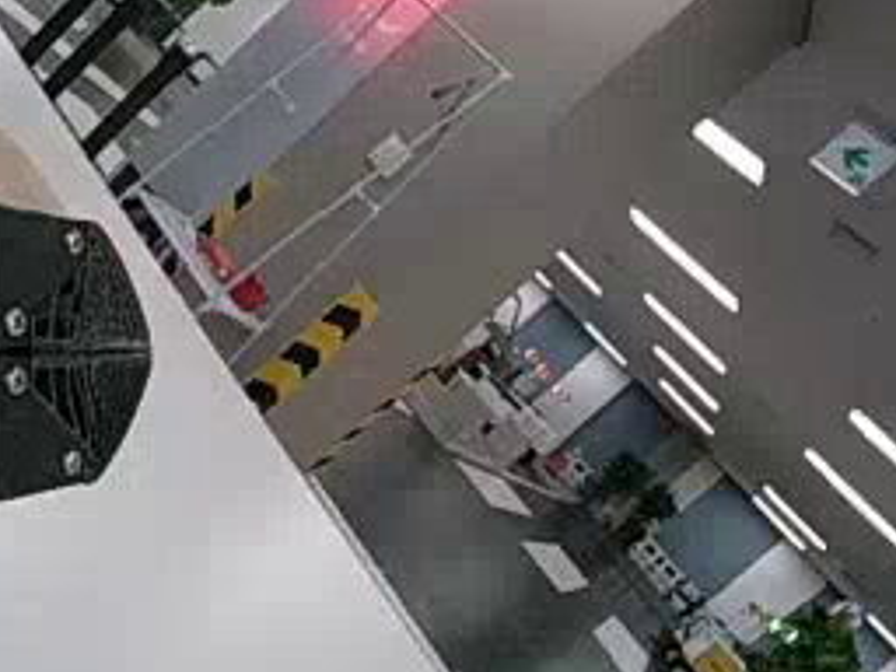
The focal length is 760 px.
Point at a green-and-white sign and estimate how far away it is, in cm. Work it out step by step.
Location: (859, 155)
Edge pixels: (837, 179), (879, 137)
Apparent size = sqrt((879 - 837)**2 + (179 - 137)**2) = 59 px
Actual size ~ 22.5 cm
Distance = focal length * actual size / apparent size = 760 * 22.5 / 59 = 289.8 cm
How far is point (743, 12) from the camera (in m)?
2.570
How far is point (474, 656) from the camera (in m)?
3.567
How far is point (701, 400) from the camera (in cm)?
1029.3
